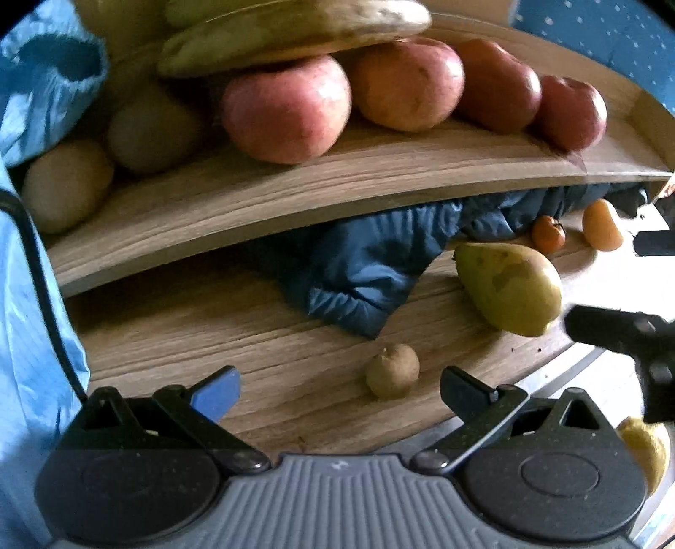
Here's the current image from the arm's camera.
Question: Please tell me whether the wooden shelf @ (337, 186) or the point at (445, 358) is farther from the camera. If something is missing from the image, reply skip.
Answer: Checking the wooden shelf @ (337, 186) against the point at (445, 358), the farther from the camera turns out to be the point at (445, 358).

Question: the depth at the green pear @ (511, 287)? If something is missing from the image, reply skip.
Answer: Looking through the camera, the green pear @ (511, 287) is about 0.149 m away.

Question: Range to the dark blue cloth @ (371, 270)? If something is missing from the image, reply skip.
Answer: The dark blue cloth @ (371, 270) lies at roughly 0.171 m from the camera.

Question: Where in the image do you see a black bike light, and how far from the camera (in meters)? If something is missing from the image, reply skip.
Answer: skip

